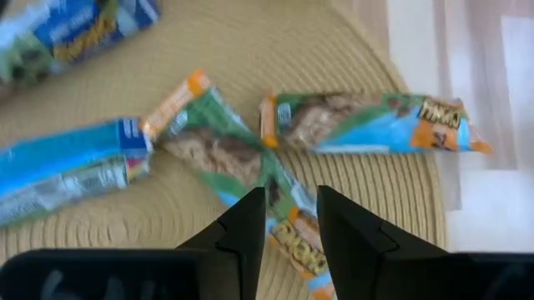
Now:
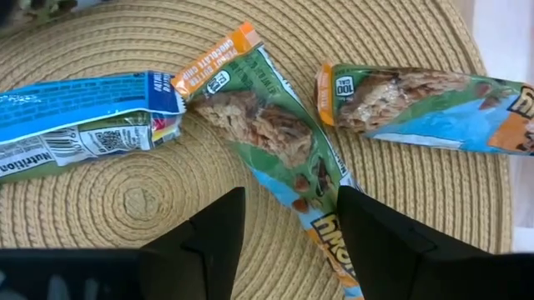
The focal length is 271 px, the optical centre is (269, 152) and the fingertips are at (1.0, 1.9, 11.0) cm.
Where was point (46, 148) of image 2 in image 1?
[35, 196]
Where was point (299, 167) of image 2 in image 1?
[253, 184]
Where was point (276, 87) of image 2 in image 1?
[227, 120]
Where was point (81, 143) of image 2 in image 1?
[65, 187]
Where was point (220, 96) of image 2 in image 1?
[182, 133]
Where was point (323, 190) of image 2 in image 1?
[275, 201]
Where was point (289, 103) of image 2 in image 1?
[239, 133]
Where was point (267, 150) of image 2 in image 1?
[226, 173]
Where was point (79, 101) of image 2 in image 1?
[60, 152]
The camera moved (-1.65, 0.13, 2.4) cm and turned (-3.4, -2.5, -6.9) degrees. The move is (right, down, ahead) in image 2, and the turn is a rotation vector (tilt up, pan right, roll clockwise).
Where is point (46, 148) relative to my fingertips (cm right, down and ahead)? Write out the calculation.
Match in image 1: (35, 196)
Lens distortion: small
Corrected for the turn = (35, 196) rotated by (3.4, 2.5, 6.9) degrees = (53, 152)
Disparity in x = 53 − 46 = 7 px, too small to triangulate
Depth ≈ 10.6 cm
Right of the camera = (x − centre x) × depth / focal length = (46 − 269) × 10.6 / 271 = -8.7 cm
Down from the camera = (y − centre y) × depth / focal length = (148 − 152) × 10.6 / 271 = -0.2 cm
From the fingertips = (right, down, depth) − fingertips = (-8.7, -0.2, 10.6) − (1.0, 1.9, 11.0) = (-9.7, -2.1, -0.4) cm
Between the fingers? no
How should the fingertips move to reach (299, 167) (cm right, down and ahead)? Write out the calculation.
Match in image 1: (253, 184)
Lens distortion: small
Corrected for the turn = (253, 184) rotated by (3.4, 2.5, 6.9) degrees = (262, 166)
Disparity in x = 262 − 299 = -37 px
Pixels from centre = 262 − 269 = -7 px
Depth = (focal length × move right − pixels from centre × move ahead) / disparity = (271 × (-1.65) − (-7) × 2.4) / (-37) = (-447.15 − (-16.8)) / (-37) = -430.35 / (-37) = 11.6 cm
Right of the camera = (x − centre x) × depth / focal length = (299 − 269) × 11.6 / 271 = 1.3 cm
Down from the camera = (y − centre y) × depth / focal length = (167 − 152) × 11.6 / 271 = 0.6 cm
From the fingertips = (right, down, depth) − fingertips = (1.3, 0.6, 11.6) − (1.0, 1.9, 11.0) = (0.3, -1.3, 0.6) cm
Between the fingers? maybe
